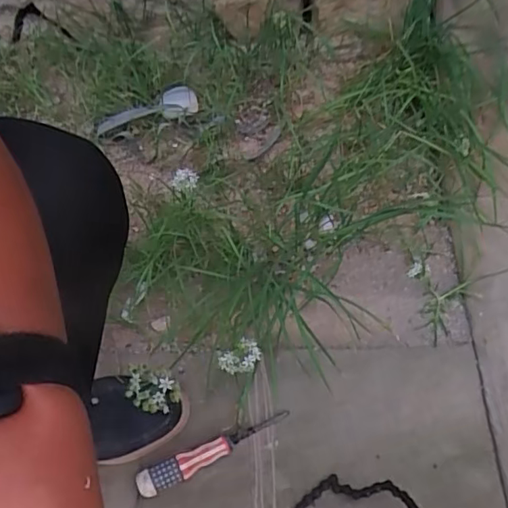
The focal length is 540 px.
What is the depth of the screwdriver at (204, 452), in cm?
62.7
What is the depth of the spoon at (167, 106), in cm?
90.7
